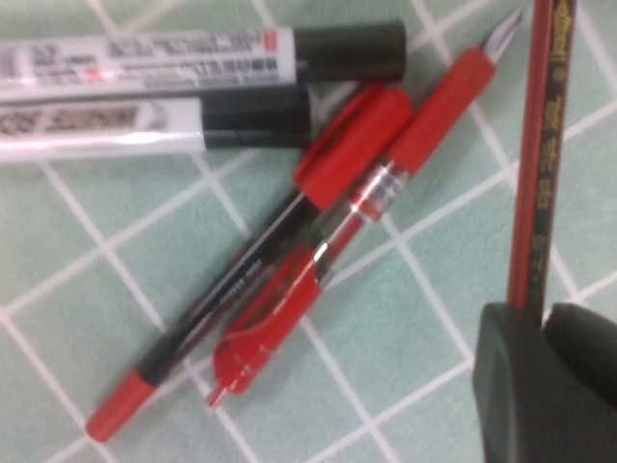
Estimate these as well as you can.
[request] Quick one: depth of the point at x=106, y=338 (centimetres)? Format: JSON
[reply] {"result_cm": 18.9}
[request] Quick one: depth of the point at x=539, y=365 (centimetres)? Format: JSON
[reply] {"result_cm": 8.2}
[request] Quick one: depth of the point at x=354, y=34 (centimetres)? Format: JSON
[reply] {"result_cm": 16.0}
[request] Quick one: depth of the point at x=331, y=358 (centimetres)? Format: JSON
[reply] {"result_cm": 19.3}
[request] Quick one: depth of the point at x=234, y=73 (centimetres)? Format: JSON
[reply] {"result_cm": 16.1}
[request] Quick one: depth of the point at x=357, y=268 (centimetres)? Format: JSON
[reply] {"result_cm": 18.8}
